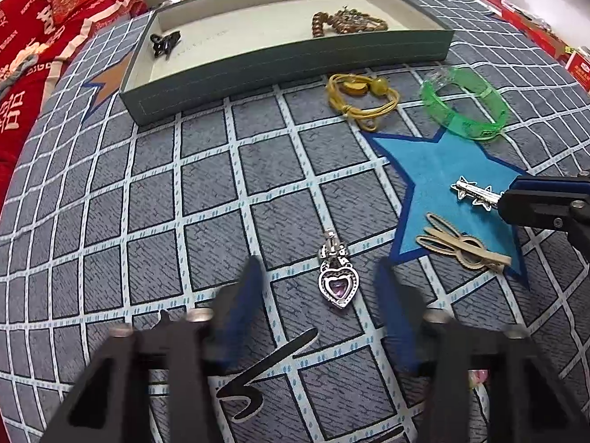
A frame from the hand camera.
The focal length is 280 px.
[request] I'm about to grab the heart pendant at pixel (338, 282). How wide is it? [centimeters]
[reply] 1.6 cm
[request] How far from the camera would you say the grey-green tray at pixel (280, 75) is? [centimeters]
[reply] 19.3 cm
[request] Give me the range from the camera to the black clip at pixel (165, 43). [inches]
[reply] 8.7 in
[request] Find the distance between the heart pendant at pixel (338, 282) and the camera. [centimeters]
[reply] 12.0 cm
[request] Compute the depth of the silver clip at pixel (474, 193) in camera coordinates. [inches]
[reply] 5.6 in
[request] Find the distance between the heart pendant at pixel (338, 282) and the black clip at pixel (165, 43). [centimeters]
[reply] 27.6 cm
